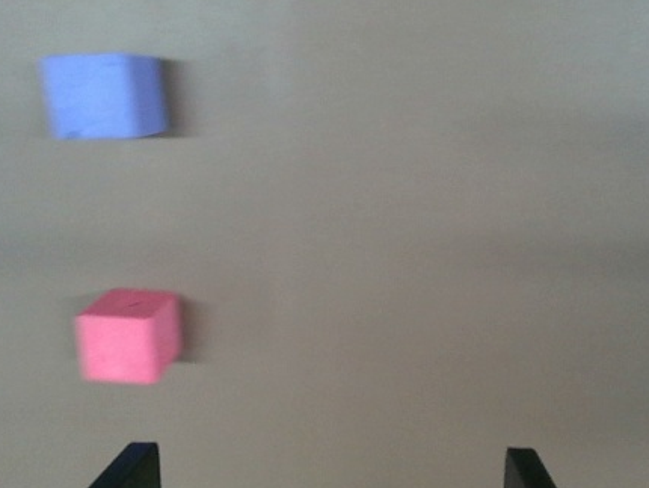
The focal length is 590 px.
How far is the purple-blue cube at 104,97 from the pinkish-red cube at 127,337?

around 19.0 centimetres

